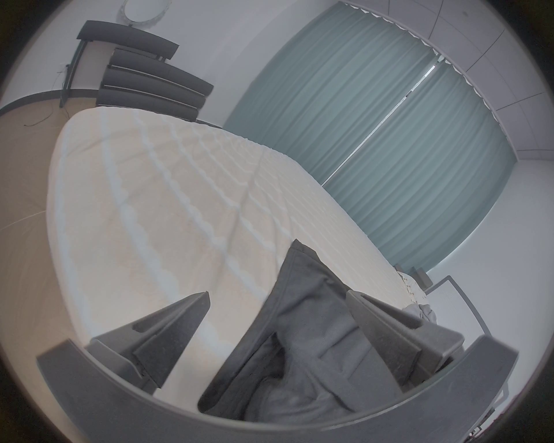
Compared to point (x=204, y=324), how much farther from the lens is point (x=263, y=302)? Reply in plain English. Point (x=263, y=302) sits deeper in the scene than point (x=204, y=324), by 5.6cm.
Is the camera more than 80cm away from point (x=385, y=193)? yes
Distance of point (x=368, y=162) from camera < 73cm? no
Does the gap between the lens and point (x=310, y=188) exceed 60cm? yes
